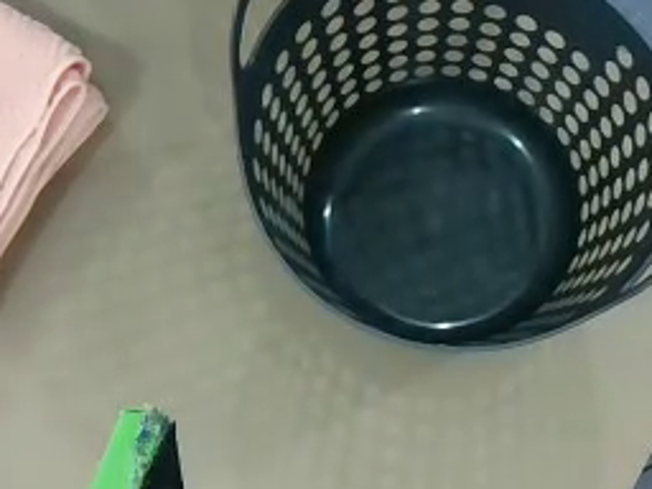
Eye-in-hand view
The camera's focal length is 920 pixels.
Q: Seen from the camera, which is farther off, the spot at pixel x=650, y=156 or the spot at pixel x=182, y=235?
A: the spot at pixel x=182, y=235
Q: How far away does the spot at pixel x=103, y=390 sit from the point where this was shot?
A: 67.6 centimeters
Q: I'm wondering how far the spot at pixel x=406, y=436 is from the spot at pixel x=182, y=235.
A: 22.6 centimeters
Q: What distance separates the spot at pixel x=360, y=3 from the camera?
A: 55.5 centimeters
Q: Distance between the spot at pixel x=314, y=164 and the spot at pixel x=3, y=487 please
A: 34.3 centimeters
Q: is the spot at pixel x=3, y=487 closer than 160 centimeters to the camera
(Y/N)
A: Y
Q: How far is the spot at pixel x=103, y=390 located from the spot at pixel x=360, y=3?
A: 34.2 centimeters
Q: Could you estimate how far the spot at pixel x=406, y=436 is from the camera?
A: 65.8 centimeters
